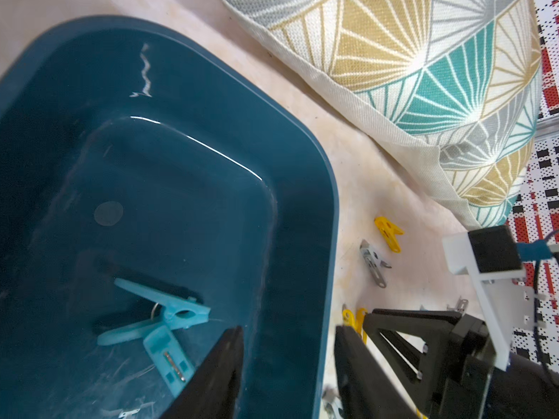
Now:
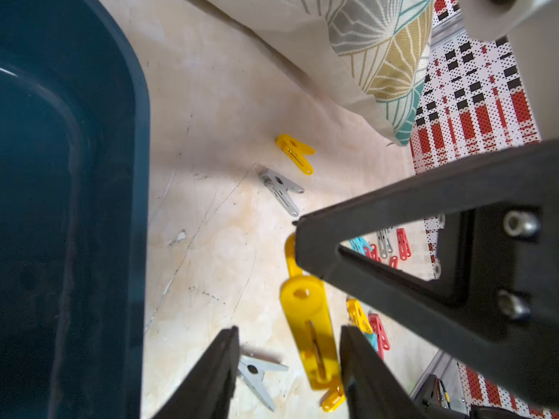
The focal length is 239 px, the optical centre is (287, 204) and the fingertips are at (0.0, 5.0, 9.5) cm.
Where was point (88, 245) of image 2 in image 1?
[270, 288]
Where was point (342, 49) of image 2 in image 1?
[448, 166]
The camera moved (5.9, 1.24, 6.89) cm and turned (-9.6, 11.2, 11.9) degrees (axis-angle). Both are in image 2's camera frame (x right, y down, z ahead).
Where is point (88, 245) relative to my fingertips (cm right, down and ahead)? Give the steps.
In image 1: (270, 288)
Lens distortion: small
Corrected for the turn = (270, 288) rotated by (9.6, -11.2, -11.9) degrees = (237, 253)
Disparity in x = 237 - 88 = 149 px
Pixels from centre = 237 - 287 = -50 px
Depth = (focal length * move right - pixels from centre * move ahead) / disparity = (239 * 5.9 - (-50) * 6.89) / 149 = (1410.1 - (-344.5)) / 149 = 1754.6 / 149 = 11.8 cm
Right of the camera = (x - centre x) * depth / focal length = (88 - 287) * 11.8 / 239 = -9.8 cm
Down from the camera = (y - centre y) * depth / focal length = (245 - 204) * 11.8 / 239 = 2.0 cm
From the fingertips = (right, down, depth) - fingertips = (-9.8, 2.0, 11.8) - (0.0, 5.0, 9.5) = (-9.8, -3.0, 2.3) cm
Between the fingers? no
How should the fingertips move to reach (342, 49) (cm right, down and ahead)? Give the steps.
In image 1: (448, 166)
Lens distortion: small, but non-square pixels can throw off triangulation
Depth: about 20.7 cm
Right of the camera: about 4.7 cm
Down from the camera: about -12.6 cm
From the fingertips = (right, down, depth) - fingertips = (4.7, -12.6, 20.7) - (0.0, 5.0, 9.5) = (4.7, -17.6, 11.2) cm
Between the fingers? no
